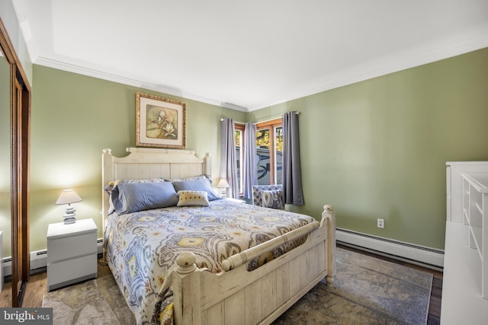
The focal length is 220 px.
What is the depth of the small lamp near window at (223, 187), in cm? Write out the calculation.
Opposite edges: (223, 178), (223, 197)
Actual span ≈ 34.3 cm
Span in the image = 197 - 178 = 19 px
Distance from the camera = focal length × actual span / span in the image = 220 × 34.3 / 19 = 397.2 cm
